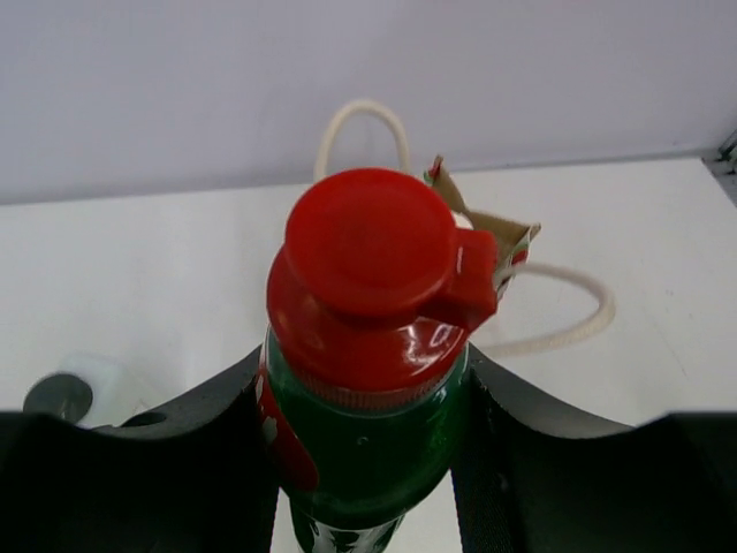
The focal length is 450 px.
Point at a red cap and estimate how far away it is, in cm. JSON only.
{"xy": [369, 346], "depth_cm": 7.0}
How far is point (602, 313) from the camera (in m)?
0.539
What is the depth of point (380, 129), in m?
0.586
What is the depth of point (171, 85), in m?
0.485
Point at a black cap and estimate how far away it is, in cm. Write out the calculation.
Location: (82, 387)
Endpoints: (31, 389), (91, 403)
Span in the image = sqrt((91 - 31)**2 + (403 - 389)**2) = 62 px
True span ~ 3.8 cm
Distance from the camera = focal length * true span / span in the image = 450 * 3.8 / 62 = 27.6 cm
